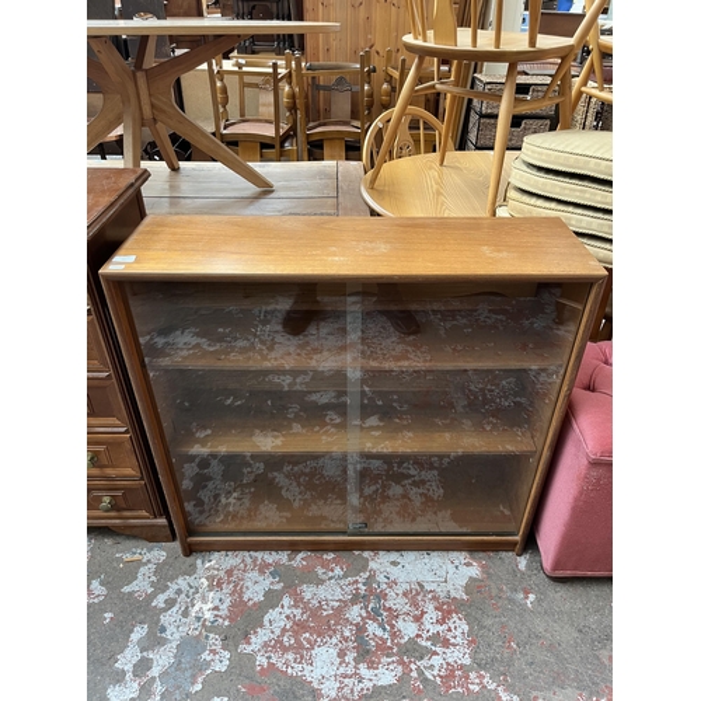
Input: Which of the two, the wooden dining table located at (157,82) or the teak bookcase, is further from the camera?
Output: wooden dining table
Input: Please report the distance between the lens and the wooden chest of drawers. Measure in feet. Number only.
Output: 5.8
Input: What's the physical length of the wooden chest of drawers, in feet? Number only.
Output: 3.1
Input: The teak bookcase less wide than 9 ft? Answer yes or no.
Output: Yes.
